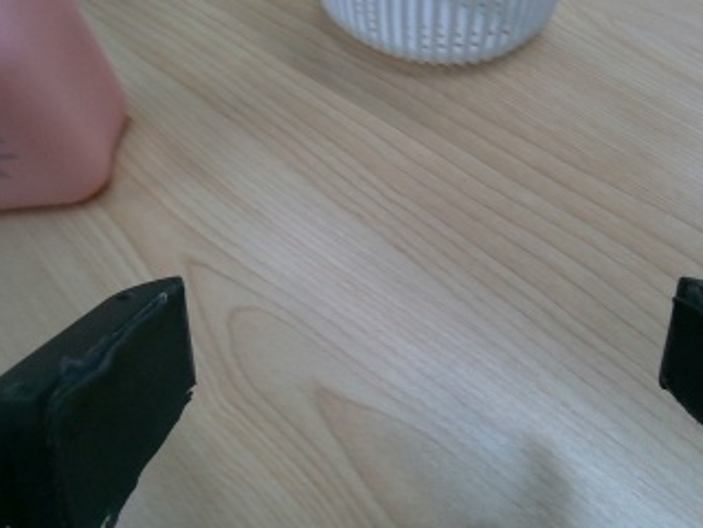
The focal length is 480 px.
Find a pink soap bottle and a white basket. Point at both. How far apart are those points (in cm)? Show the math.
Pink soap bottle: pixel (20, 93), depth ≈ 15.1 cm
White basket: pixel (440, 31), depth ≈ 20.7 cm
Offset across the image ≈ 14.8 cm
Depth offset = 20.7 - 15.1 = 5.6 cm
Straight-line distance = √(offset across the image² + depth offset²) = √(14.8² + 5.6²) = 15.8 cm
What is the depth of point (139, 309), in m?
0.073
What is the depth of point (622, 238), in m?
0.171
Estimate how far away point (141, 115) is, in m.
0.223
